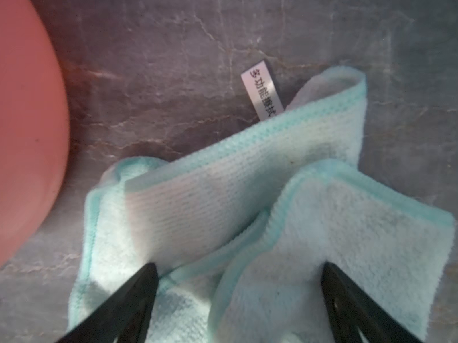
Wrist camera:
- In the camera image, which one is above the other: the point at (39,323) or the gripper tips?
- the gripper tips
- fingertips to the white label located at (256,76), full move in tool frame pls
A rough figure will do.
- right by 0 cm, up by 8 cm, forward by 4 cm
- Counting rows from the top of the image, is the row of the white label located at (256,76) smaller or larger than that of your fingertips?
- smaller
